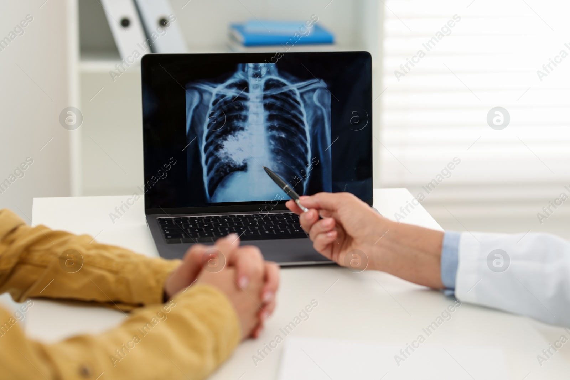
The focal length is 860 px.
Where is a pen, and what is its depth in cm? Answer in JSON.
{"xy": [285, 188], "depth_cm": 110.3}
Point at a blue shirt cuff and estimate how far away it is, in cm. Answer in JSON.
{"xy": [450, 260], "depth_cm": 98.2}
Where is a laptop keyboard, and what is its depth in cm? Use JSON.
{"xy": [231, 226], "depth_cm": 114.1}
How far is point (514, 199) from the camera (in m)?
2.05
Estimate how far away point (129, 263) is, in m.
0.95
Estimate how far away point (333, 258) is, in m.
1.05
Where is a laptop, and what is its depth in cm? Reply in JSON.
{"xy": [249, 136], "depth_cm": 120.4}
